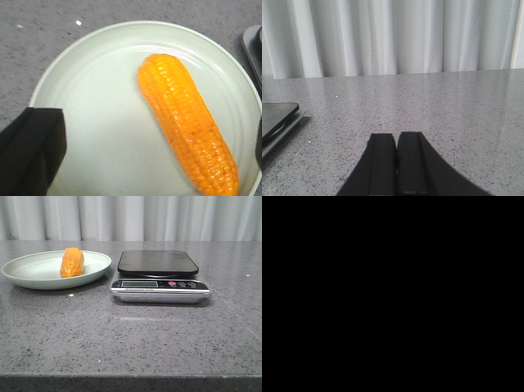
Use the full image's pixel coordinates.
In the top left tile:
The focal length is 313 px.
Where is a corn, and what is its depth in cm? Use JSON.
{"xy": [187, 126], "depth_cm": 24.8}
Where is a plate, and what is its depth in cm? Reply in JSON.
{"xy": [94, 139], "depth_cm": 26.6}
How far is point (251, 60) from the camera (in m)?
0.314
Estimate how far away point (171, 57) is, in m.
0.273
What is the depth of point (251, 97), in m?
0.300
